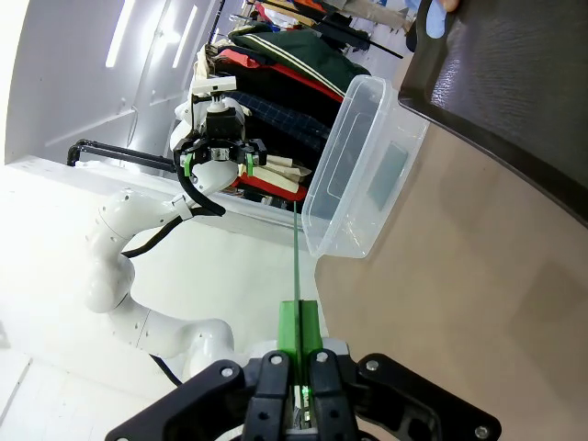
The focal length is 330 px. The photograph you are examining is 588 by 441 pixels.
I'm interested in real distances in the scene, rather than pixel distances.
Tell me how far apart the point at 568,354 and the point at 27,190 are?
234.8 centimetres

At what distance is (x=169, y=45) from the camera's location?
3.93m

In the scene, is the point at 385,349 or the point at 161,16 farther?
the point at 161,16

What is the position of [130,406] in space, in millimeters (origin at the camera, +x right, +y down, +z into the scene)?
(-1447, 1572, 2385)

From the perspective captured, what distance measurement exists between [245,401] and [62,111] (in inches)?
108.68

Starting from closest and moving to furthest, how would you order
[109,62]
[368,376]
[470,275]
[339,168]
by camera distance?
[368,376], [470,275], [339,168], [109,62]

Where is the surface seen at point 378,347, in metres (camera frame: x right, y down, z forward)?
(0.130, 0.186, 0.486)

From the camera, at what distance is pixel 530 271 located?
0.26 metres

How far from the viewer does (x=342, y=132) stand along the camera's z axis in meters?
0.66

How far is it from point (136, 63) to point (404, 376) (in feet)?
13.10

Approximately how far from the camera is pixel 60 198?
1.62 m

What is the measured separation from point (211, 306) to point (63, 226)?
1.07 m

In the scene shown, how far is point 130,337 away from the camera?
69.9cm

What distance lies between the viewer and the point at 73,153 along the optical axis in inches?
70.44

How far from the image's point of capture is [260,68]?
58.57 inches

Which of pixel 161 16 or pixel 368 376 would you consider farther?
pixel 161 16

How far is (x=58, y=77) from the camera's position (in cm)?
174.7

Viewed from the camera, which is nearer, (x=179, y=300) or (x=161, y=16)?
(x=179, y=300)

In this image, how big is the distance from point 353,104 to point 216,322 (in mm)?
633

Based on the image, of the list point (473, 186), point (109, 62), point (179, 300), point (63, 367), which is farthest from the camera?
point (109, 62)

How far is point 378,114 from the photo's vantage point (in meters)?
0.46

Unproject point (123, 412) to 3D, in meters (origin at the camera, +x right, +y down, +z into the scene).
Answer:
(-1.492, 1.607, 2.306)

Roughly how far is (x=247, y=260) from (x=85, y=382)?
2.06m
